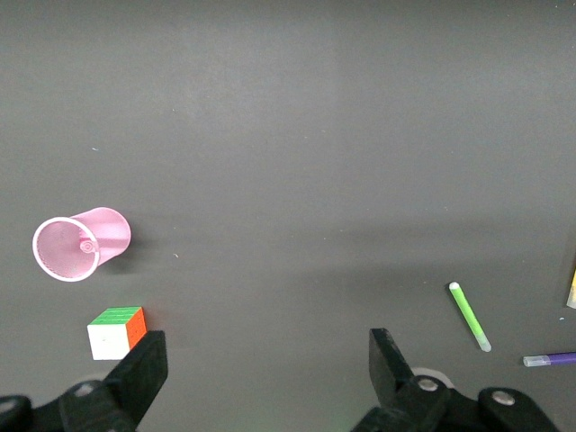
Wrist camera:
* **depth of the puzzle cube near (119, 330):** 52.7cm.
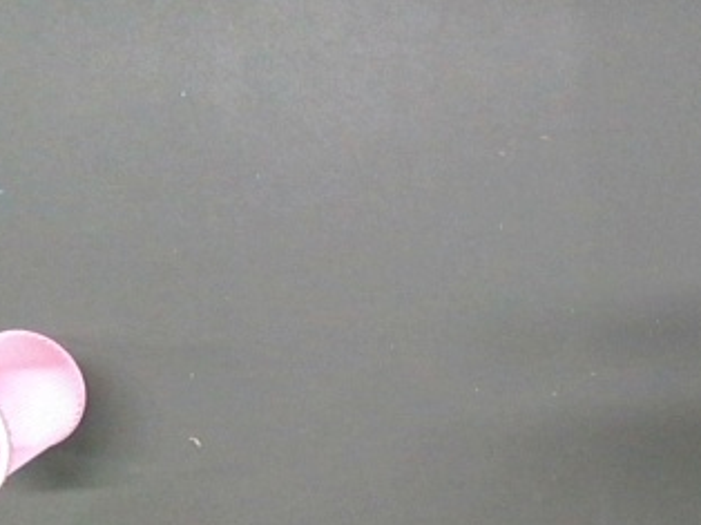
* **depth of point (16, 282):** 59.7cm.
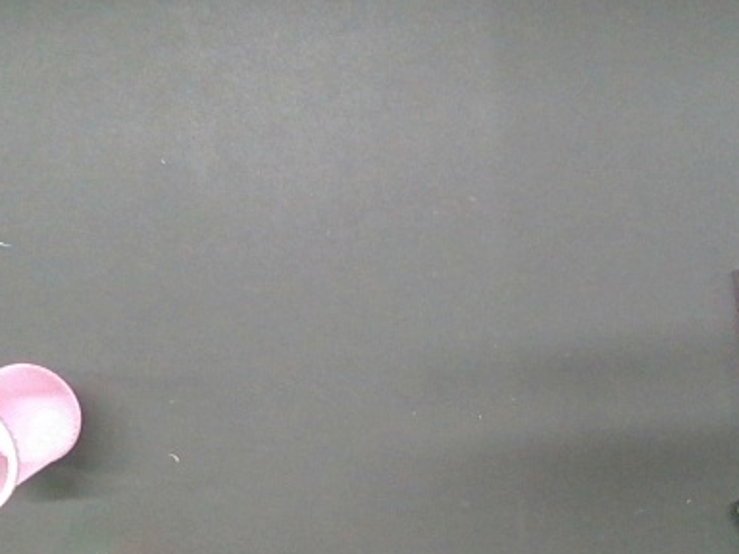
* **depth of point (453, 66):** 52.5cm.
